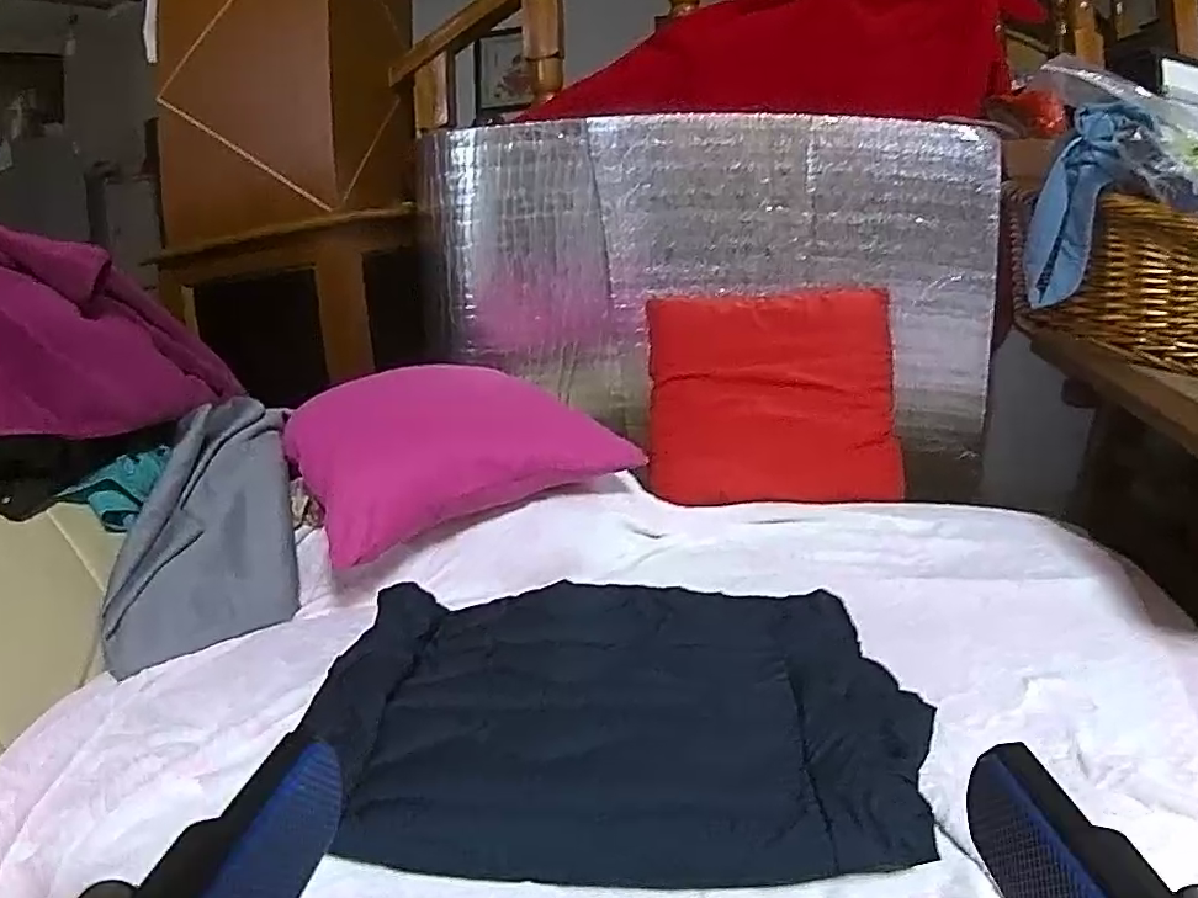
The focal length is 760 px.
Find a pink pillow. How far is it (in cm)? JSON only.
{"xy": [438, 451], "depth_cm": 85.8}
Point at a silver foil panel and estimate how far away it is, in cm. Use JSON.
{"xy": [758, 205], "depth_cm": 118.3}
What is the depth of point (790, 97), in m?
1.104
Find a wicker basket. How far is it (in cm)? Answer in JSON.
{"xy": [1153, 279], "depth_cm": 75.7}
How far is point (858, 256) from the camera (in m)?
1.193
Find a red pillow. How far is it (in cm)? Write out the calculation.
Location: (770, 402)
Edges: (648, 402), (893, 393)
Size in pixels = √((893 - 648)² + (402 - 393)²) = 245 px
Real size ≈ 39.6 cm
Depth = focal length × real size / size in pixels = 760 × 39.6 / 245 = 122.8 cm
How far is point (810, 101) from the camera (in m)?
1.103
